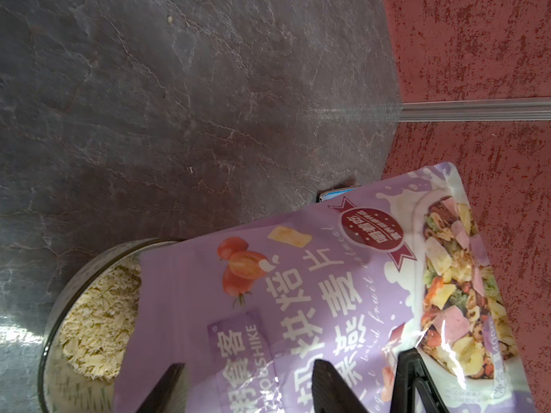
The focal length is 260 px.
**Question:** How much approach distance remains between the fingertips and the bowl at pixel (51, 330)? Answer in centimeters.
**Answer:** 2.4 cm

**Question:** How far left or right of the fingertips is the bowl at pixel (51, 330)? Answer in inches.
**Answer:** left 3.5 in

